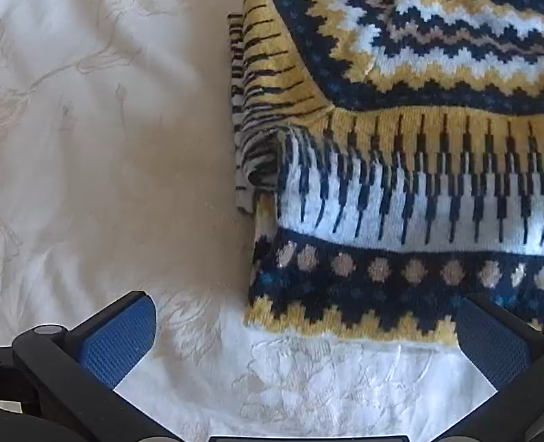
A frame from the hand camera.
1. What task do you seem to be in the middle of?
I seem to be folding or handling a patterned knitted item on a pale cloth.
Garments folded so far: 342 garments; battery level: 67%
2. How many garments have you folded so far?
342 garments
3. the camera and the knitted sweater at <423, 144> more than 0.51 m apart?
no
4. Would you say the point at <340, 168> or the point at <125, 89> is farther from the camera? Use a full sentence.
Comparing the point at <340, 168> with the point at <125, 89>, the object at greater depth is the point at <125, 89>.
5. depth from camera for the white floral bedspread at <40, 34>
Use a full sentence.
The white floral bedspread at <40, 34> is at a depth of 0.307 m.
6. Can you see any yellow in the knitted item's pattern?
Yes, there is yellow in the knitted pattern.
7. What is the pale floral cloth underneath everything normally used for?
Covering a bed or other surface
